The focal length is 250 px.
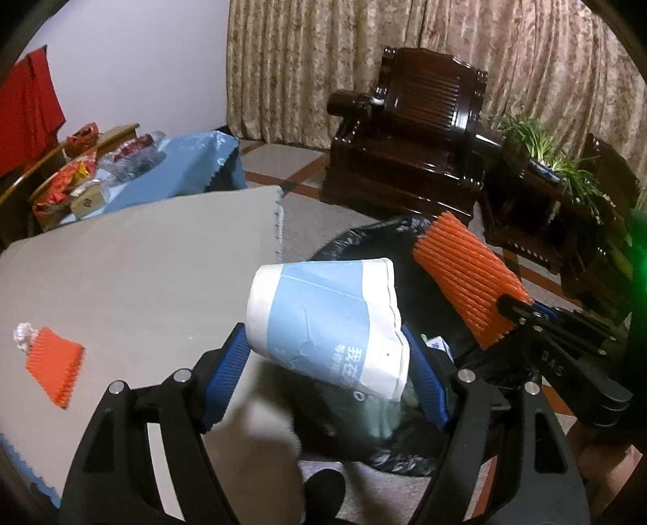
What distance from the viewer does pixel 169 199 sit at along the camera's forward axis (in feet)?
1.498

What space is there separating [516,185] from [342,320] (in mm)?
1400

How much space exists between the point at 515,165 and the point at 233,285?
4.806 feet

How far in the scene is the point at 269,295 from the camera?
10.7cm

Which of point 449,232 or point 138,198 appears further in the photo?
point 138,198

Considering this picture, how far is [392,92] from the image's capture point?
1299 millimetres

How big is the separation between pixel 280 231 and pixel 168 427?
1.352 feet

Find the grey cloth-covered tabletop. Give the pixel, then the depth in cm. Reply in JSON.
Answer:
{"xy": [142, 263], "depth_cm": 33.1}

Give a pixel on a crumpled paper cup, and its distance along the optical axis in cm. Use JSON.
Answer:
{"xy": [324, 323], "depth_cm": 10.3}

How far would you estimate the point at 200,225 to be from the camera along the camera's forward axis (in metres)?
0.400

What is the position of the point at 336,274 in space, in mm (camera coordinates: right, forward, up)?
(6, 129, -5)

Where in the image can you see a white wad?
(24, 333)

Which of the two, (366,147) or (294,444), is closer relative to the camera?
(294,444)

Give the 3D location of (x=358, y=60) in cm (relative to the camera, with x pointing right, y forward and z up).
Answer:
(25.0, 139.7, 154.9)

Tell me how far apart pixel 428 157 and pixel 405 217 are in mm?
1022

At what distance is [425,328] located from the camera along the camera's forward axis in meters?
0.381

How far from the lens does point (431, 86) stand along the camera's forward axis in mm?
1184

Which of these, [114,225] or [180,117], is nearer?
[114,225]

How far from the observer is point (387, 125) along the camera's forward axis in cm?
140.7

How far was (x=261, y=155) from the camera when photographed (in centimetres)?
190.2
